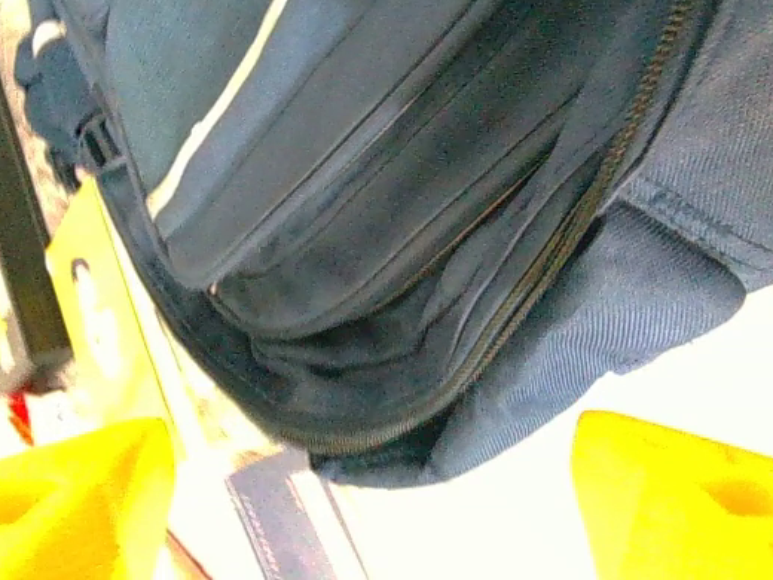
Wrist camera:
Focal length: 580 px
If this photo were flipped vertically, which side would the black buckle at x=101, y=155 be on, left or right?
left
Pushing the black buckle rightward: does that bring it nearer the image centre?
yes
